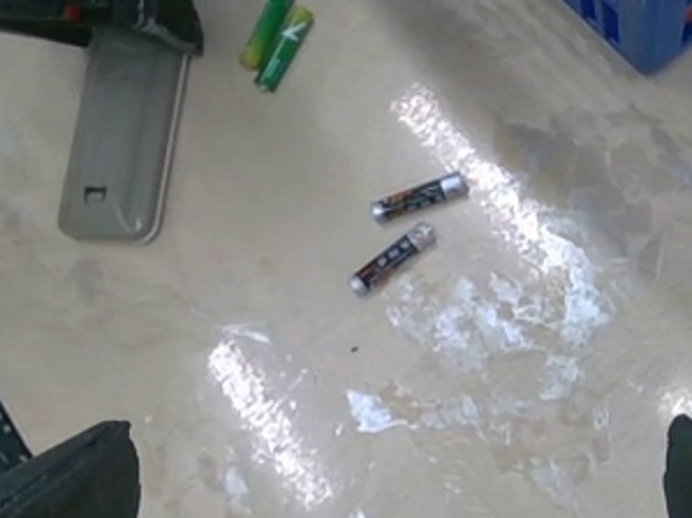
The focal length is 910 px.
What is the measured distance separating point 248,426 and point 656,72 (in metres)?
0.24

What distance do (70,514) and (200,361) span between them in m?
0.31

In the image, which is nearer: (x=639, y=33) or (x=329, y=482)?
(x=639, y=33)

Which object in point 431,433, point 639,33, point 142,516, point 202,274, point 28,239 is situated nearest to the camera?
point 639,33

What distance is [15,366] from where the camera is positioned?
452 millimetres

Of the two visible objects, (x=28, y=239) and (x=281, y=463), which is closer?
(x=281, y=463)

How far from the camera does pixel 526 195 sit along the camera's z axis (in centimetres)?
40.1

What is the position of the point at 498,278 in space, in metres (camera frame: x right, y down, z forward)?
(0.067, 0.009, 0.394)

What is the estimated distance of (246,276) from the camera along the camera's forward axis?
429mm

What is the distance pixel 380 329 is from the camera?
0.40 metres

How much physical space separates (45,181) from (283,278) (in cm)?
14.4

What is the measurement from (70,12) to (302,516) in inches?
9.03

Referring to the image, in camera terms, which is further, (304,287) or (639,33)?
(304,287)

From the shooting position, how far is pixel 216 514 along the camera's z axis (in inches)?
15.76

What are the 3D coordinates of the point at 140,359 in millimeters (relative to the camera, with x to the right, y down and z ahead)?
(-96, 48, 433)

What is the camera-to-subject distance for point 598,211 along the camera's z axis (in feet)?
1.28

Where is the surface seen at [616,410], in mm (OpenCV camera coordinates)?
(111, 62, 363)

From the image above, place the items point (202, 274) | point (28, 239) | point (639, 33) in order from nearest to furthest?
1. point (639, 33)
2. point (202, 274)
3. point (28, 239)

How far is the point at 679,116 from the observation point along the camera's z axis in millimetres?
391

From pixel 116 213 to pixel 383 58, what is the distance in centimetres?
14.6

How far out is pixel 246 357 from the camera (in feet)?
1.37

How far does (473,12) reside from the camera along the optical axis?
0.43 m

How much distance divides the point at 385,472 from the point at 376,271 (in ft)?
0.29
